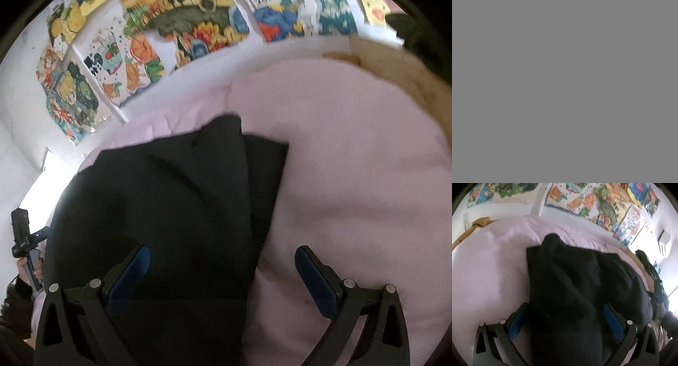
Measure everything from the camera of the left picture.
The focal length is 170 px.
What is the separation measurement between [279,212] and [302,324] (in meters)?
0.083

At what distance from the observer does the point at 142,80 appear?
0.407 m

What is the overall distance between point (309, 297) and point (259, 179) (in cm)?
10.0

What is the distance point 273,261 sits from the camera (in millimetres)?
115

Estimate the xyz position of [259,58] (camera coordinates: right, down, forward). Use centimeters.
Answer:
(9.3, -34.7, 32.4)

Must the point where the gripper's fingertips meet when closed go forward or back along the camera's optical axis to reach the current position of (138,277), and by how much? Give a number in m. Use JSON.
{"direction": "back", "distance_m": 0.041}

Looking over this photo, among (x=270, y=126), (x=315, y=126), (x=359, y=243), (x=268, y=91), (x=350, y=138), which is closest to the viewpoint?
(x=359, y=243)

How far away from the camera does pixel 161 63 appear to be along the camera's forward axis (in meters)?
0.366

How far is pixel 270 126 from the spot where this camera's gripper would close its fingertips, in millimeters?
133

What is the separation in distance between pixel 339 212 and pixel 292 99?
0.141 metres

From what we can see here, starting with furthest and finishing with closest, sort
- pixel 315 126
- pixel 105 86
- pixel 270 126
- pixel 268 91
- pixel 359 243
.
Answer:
pixel 105 86
pixel 268 91
pixel 270 126
pixel 315 126
pixel 359 243

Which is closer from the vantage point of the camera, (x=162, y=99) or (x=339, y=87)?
(x=339, y=87)

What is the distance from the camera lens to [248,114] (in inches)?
8.79

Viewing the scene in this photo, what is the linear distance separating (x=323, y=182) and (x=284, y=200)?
3.4 centimetres

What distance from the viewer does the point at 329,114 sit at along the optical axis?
0.376 ft

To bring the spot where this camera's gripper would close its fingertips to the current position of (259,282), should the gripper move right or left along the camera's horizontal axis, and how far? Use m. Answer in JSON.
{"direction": "right", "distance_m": 0.025}

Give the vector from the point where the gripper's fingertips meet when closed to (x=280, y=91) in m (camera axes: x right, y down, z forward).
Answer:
(0.076, -0.178, 0.063)

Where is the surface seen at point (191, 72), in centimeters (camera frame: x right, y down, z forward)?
(-9.0, -34.7, 39.0)

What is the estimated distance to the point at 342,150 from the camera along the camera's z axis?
9.6 centimetres

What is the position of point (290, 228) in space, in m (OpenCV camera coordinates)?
(0.047, 0.023, 0.115)

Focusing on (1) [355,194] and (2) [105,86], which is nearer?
(1) [355,194]

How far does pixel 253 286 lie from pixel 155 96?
0.576m

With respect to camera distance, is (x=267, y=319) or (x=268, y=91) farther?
(x=268, y=91)

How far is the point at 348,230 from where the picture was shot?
0.268 ft

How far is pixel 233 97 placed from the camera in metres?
0.294

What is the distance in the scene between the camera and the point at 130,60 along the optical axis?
35.0 centimetres

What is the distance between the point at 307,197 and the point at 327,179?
2.0 cm
